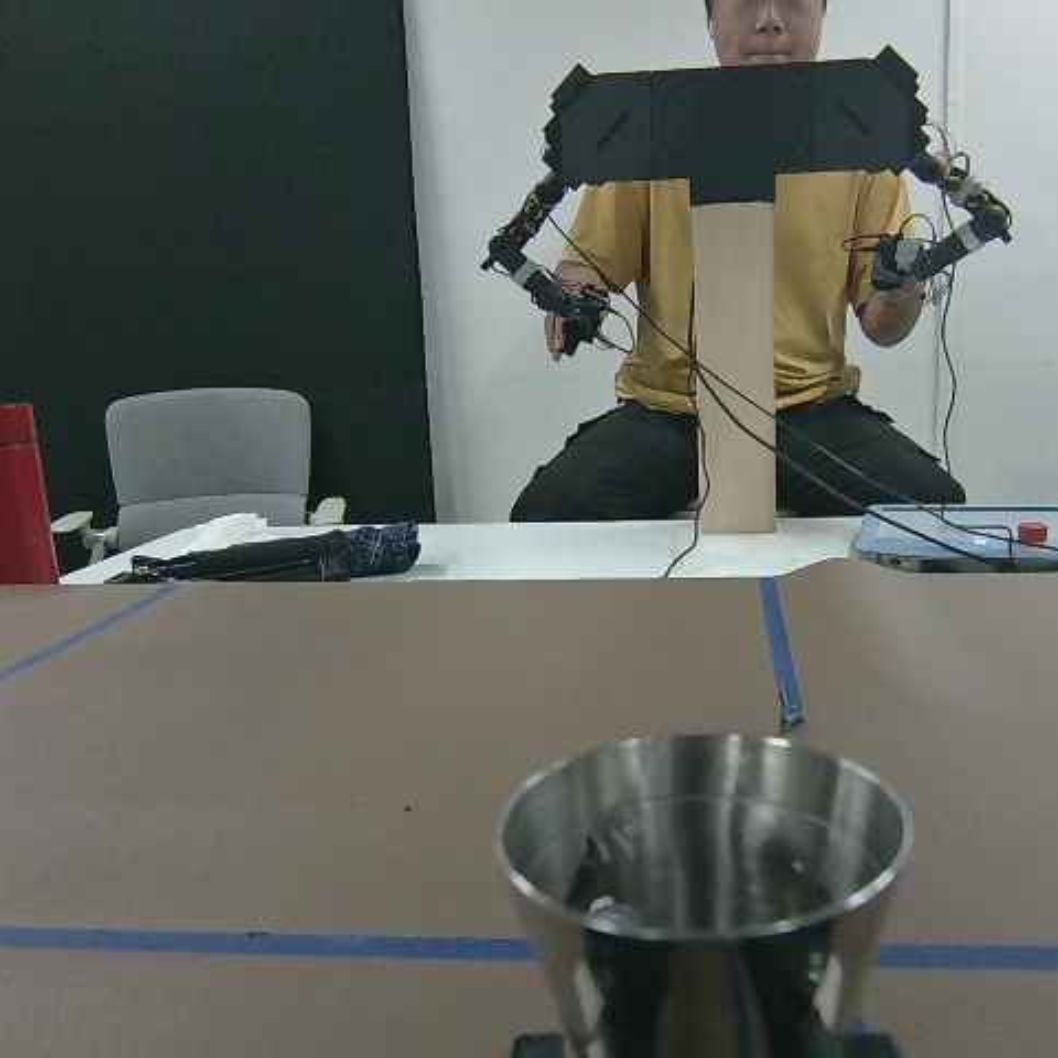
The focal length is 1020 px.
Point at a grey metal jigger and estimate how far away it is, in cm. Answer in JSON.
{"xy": [704, 880], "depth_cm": 13.8}
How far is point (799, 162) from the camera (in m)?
1.18
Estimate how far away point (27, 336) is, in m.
2.42
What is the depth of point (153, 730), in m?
0.46
